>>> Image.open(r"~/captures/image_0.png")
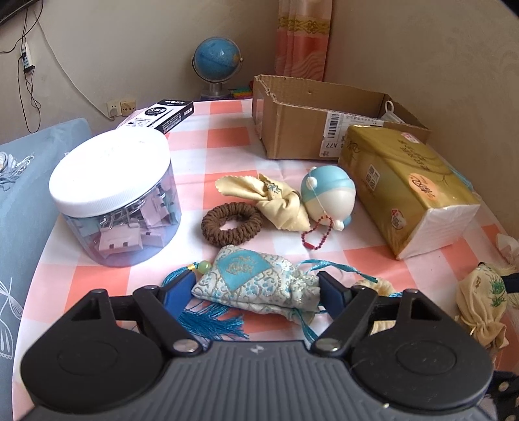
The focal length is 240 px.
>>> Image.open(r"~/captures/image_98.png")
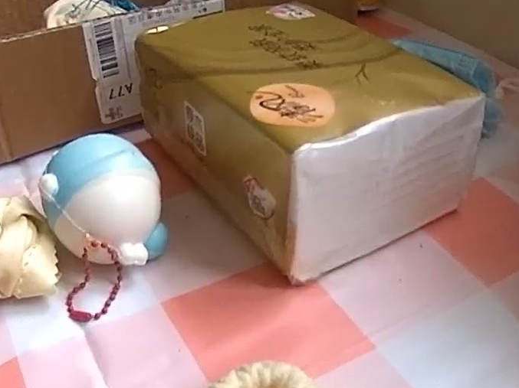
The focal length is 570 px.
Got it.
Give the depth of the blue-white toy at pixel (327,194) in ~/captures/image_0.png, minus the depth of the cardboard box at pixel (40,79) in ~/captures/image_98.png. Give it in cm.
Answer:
-7.5 centimetres.
